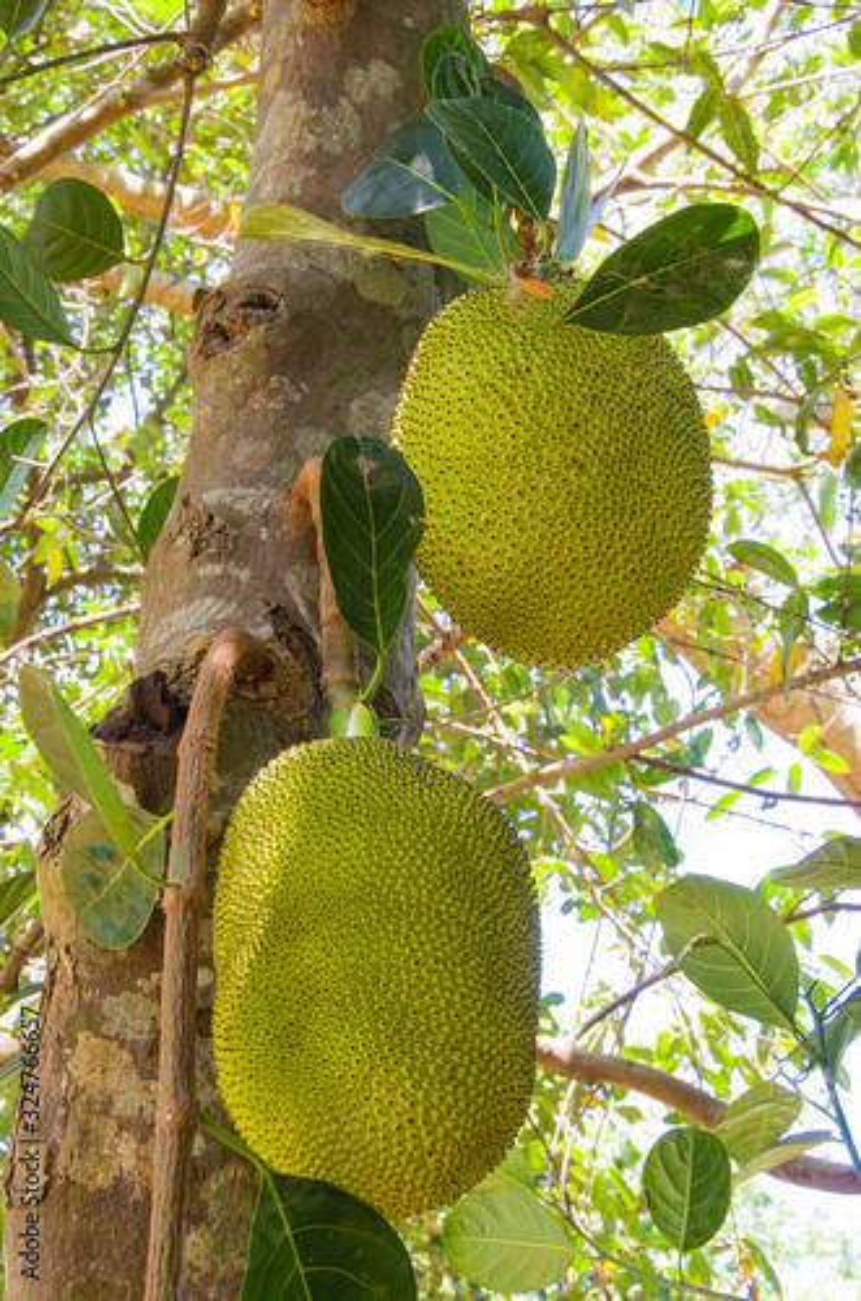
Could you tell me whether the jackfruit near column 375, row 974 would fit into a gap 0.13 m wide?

nope

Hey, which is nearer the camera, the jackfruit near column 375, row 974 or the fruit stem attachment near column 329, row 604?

The jackfruit is closer.

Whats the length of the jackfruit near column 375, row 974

Around 0.32 m long.

